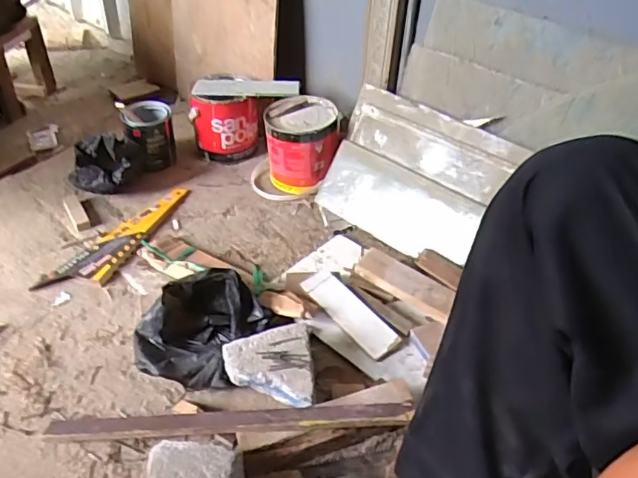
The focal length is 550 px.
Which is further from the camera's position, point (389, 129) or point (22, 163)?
point (22, 163)

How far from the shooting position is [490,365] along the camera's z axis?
468 millimetres

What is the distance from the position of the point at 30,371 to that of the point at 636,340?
0.795m

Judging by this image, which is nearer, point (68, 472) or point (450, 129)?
point (68, 472)

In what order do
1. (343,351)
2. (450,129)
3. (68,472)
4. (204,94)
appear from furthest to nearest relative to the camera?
(204,94)
(450,129)
(343,351)
(68,472)

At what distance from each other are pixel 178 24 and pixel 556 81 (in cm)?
85.2

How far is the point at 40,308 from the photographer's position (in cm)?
91.5

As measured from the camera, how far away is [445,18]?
100.3cm

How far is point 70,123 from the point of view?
139.1 centimetres

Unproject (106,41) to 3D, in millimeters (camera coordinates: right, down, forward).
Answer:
(-711, -663, 1800)

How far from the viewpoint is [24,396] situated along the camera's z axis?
0.793 meters

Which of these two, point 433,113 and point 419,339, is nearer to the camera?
point 419,339

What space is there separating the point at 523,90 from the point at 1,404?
0.955 meters

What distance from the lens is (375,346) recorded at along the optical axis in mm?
868

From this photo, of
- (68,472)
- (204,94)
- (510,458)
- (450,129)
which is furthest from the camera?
(204,94)

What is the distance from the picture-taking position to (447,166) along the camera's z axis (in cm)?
101.0

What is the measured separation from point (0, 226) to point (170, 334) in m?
0.454

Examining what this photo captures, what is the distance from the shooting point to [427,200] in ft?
3.555

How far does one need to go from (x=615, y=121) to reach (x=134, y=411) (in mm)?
838

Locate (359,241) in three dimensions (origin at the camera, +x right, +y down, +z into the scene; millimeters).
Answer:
(77, 4, 1073)

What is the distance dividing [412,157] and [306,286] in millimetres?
335

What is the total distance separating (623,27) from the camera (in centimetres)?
82.5

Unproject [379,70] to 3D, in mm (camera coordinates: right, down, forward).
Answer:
(125, -348, 1131)
